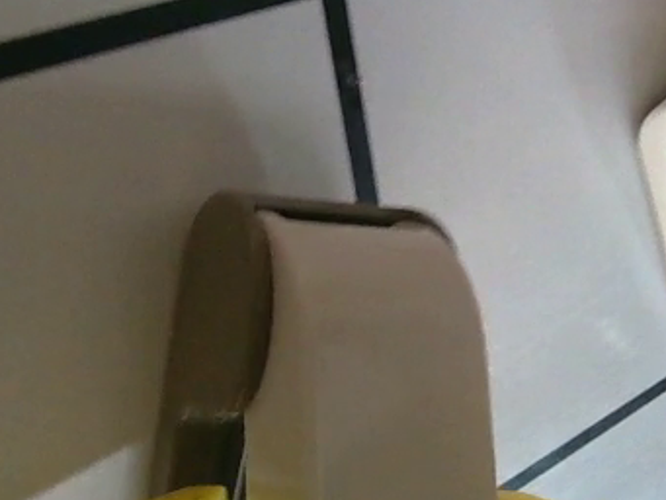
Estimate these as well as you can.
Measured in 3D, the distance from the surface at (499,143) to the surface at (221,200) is 5.0 cm.
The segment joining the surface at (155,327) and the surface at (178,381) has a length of 0.8 cm.
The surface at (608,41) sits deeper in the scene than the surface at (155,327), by 2.8 cm.
